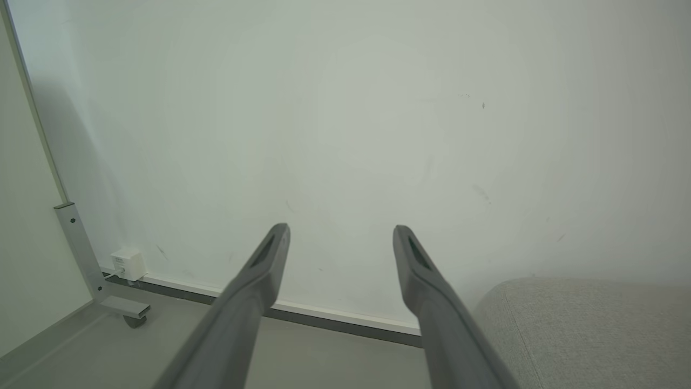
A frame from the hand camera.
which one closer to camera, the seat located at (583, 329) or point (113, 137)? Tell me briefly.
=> The seat located at (583, 329), I think.
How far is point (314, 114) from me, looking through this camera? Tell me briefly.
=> Point (314, 114) sits about 553 mm away.
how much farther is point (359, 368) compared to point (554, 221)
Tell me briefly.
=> Point (359, 368) is farther by 152 mm.
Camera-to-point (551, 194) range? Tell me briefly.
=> Depth: 485 mm.
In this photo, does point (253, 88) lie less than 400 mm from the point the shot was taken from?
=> No
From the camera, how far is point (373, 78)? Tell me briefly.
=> Roughly 497 mm from the viewpoint.
